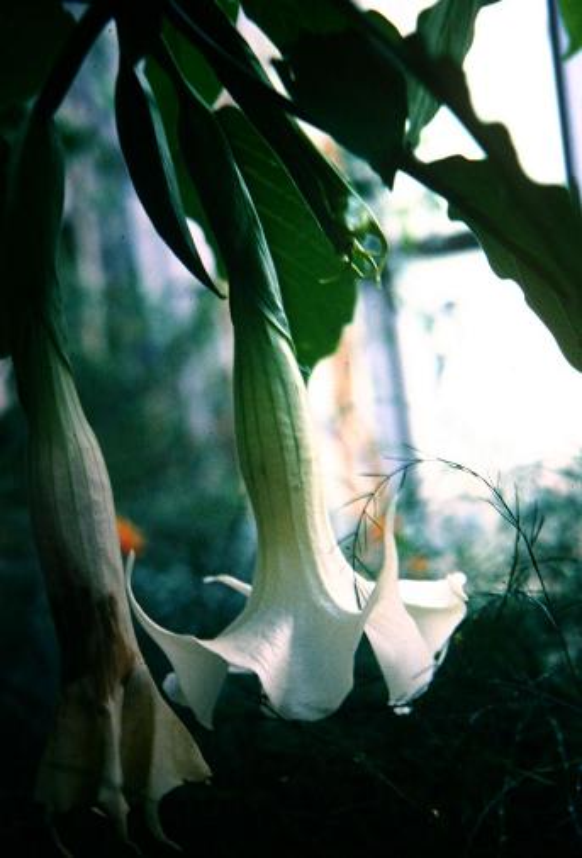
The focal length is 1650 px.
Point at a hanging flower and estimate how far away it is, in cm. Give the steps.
Position in the image: (82, 545)
Endpoints: (31, 122), (123, 835)
Span in pixels = sqrt((123 - 31)^2 + (835 - 122)^2) = 719 px
True span: about 28.4 cm
Distance from the camera = focal length * true span / span in pixels = 1650 * 28.4 / 719 = 65.2 cm
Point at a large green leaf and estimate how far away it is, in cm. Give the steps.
Position in the image: (294, 246)
Endpoints: (229, 107), (335, 348)
Span in pixels = sqrt((335 - 229)^2 + (348 - 107)^2) = 263 px
True span: about 13.2 cm
Distance from the camera = focal length * true span / span in pixels = 1650 * 13.2 / 263 = 82.8 cm
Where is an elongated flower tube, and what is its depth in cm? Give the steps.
Position in the image: (284, 501)
Endpoints: (197, 104), (319, 714)
Span in pixels = sqrt((319 - 197)^2 + (714 - 104)^2) = 622 px
True span: about 25.4 cm
Distance from the camera = focal length * true span / span in pixels = 1650 * 25.4 / 622 = 67.4 cm
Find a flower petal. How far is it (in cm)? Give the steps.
Position in the image: (187, 662)
Endpoints: (126, 579), (214, 706)
Span in pixels = sqrt((214 - 126)^2 + (706 - 579)^2) = 155 px
True span: about 5.9 cm
Distance from the camera = focal length * true span / span in pixels = 1650 * 5.9 / 155 = 62.8 cm
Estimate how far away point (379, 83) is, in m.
0.626
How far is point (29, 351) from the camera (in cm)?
68.1
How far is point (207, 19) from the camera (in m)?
0.671
